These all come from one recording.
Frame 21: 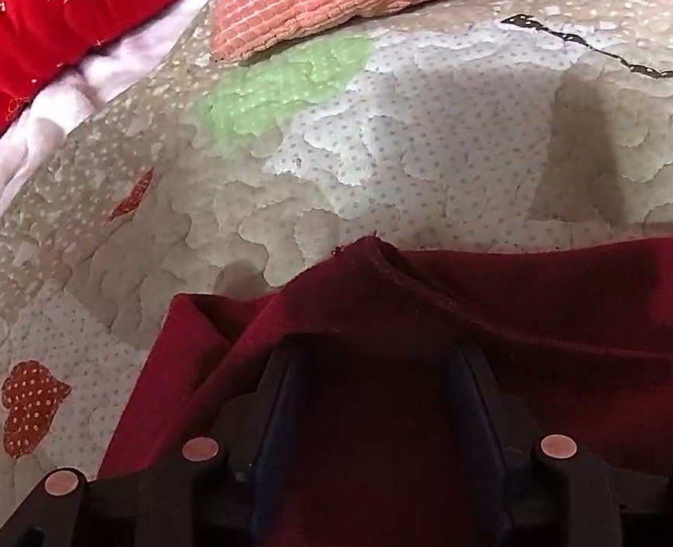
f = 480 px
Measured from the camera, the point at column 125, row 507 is 0.069m away.
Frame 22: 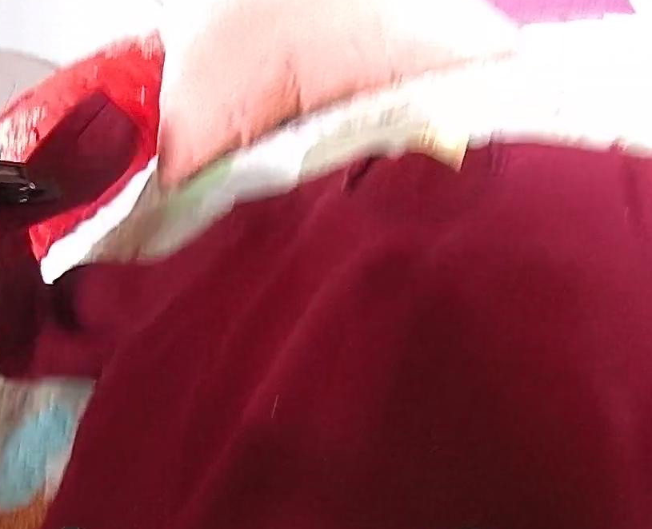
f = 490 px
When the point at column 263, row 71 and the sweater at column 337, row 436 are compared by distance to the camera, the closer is the sweater at column 337, row 436.
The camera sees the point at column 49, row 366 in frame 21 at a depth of 0.166m.
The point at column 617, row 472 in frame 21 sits 0.068m from the camera.
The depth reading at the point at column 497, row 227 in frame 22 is 0.248m.
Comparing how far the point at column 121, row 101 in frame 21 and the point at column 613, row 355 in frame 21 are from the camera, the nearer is the point at column 613, row 355 in frame 21.
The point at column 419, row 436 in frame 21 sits 0.106m from the camera.
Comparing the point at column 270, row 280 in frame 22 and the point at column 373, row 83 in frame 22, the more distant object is the point at column 373, row 83 in frame 22.
